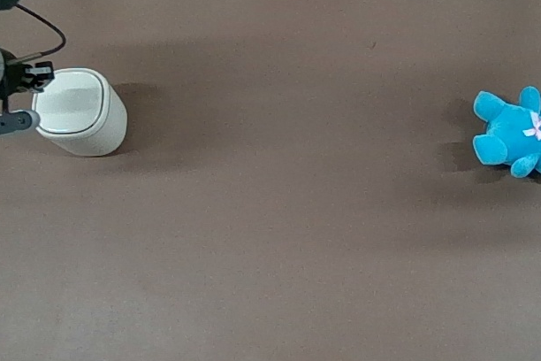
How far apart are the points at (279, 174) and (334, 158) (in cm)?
10.9
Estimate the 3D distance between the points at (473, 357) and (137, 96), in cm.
78.5
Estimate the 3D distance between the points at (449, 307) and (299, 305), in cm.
26.1
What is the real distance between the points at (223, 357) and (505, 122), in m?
0.641
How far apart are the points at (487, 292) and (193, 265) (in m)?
0.523
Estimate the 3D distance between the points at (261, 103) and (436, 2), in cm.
42.9
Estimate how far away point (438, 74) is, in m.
1.168
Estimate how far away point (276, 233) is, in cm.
106.5
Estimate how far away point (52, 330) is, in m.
1.013
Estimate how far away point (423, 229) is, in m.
1.060
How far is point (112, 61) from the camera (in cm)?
119.2
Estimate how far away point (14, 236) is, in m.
1.076
